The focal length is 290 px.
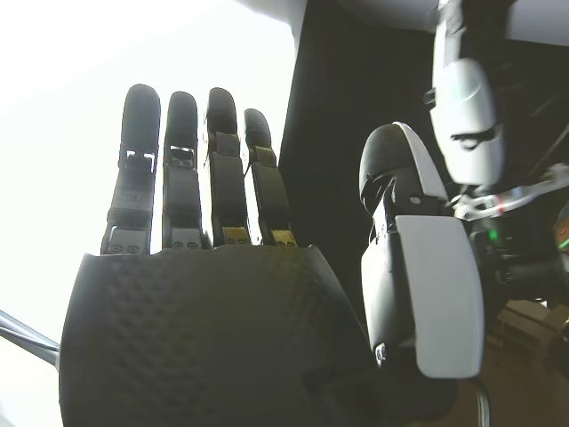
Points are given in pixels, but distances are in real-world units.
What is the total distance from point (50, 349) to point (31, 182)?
19.1 centimetres

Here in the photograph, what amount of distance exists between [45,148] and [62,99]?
59 mm

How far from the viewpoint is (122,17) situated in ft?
1.076

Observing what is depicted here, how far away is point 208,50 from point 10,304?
17.11 inches

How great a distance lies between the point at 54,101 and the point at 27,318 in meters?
0.263

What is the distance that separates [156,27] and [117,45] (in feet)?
0.202

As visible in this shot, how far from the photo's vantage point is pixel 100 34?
0.318 metres

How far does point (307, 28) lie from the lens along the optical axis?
568 mm

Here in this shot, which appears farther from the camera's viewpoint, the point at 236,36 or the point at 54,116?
the point at 236,36

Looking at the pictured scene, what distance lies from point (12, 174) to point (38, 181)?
0.083ft

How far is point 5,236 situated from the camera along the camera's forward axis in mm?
303

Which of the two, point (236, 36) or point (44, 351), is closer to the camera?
point (44, 351)

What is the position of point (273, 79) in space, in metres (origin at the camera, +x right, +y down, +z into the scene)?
(-0.024, -0.286, 0.536)

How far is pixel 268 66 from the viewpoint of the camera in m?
0.518

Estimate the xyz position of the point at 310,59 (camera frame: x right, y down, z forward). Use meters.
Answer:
(0.053, -0.368, 0.602)

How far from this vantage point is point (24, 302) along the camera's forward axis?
329 mm

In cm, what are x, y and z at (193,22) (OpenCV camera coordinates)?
(-13.3, -29.8, 39.4)

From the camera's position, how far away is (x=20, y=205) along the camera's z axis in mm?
307

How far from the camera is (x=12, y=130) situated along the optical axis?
0.933ft

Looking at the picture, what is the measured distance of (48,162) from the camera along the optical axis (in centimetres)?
31.6
